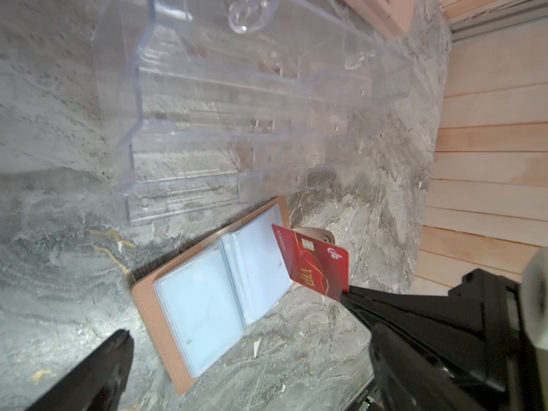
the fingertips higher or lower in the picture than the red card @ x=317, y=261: lower
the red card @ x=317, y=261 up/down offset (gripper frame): 4.8 cm down
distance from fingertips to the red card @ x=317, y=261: 12.3 cm
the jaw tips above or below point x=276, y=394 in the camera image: above
